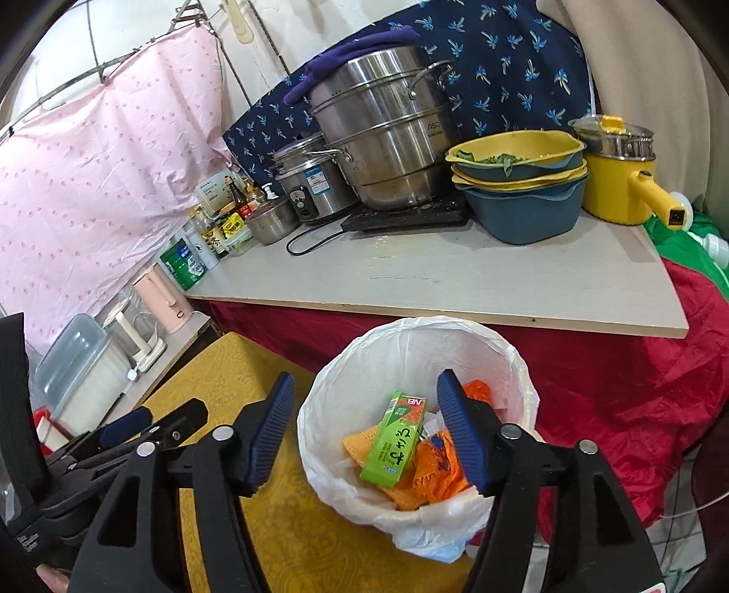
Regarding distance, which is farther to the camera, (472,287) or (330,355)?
(330,355)

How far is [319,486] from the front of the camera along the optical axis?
0.752 feet

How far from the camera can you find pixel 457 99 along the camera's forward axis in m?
0.62

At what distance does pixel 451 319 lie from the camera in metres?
0.34

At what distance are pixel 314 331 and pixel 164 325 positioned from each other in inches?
23.48

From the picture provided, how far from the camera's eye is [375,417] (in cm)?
39.7

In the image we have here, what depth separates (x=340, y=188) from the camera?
0.75 m

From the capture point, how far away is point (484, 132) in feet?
2.15

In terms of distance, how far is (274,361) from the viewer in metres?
0.61

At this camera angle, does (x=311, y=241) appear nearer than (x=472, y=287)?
No

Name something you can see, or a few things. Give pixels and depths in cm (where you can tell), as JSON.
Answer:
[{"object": "yellow pot", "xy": [615, 182]}, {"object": "white counter", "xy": [455, 278], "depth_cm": 38.4}, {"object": "green carton", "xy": [396, 440], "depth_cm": 32.2}, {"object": "white-lined trash bin", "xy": [519, 360], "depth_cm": 25.6}]

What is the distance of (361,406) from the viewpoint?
381 mm

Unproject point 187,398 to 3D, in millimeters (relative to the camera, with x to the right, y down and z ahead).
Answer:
(-356, 184, 461)

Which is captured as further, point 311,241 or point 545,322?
point 311,241

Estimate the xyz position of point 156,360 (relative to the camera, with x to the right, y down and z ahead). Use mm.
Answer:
(-702, 180, 742)

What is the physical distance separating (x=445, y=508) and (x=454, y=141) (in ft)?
1.88

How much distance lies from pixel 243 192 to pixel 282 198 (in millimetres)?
384

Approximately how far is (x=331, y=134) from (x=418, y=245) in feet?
0.92
